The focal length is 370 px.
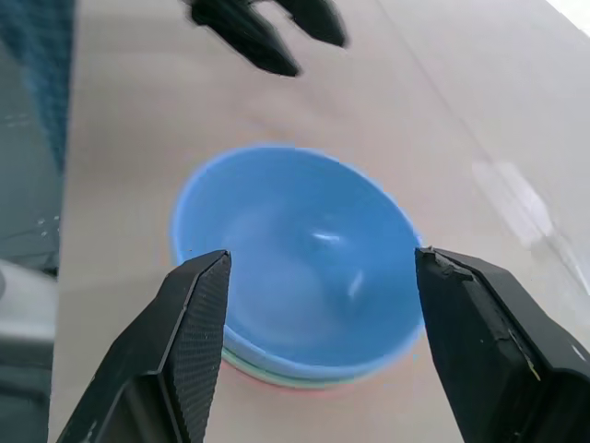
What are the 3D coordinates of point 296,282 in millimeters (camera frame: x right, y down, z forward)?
(4, 38, 228)

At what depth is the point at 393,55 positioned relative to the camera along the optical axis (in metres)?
0.456

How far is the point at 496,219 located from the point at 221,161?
266mm

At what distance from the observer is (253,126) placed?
0.326 m

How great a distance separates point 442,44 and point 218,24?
395 millimetres

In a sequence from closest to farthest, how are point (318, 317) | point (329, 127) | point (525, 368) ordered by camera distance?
point (525, 368) < point (318, 317) < point (329, 127)

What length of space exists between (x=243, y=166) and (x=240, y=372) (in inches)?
4.56

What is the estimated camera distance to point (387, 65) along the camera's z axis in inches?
17.37

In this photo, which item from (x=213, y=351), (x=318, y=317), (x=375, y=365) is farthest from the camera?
(x=318, y=317)

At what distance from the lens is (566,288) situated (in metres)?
0.305

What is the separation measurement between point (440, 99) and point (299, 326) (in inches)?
13.50

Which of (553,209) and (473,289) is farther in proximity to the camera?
(553,209)

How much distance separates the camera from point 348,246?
0.235 m

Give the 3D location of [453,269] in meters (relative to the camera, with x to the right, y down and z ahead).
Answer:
(0.036, 0.010, 0.079)

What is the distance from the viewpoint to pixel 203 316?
7.5 centimetres

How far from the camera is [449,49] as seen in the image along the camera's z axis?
0.497m

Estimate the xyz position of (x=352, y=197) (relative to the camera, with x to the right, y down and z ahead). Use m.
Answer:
(0.039, -0.015, 0.230)

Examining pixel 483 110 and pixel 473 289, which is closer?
pixel 473 289

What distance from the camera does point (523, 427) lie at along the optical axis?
0.198ft

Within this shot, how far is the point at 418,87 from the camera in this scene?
432 millimetres

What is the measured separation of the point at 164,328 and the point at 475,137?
42.1cm

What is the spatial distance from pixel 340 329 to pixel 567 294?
0.728ft

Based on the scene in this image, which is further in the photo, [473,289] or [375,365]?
[375,365]
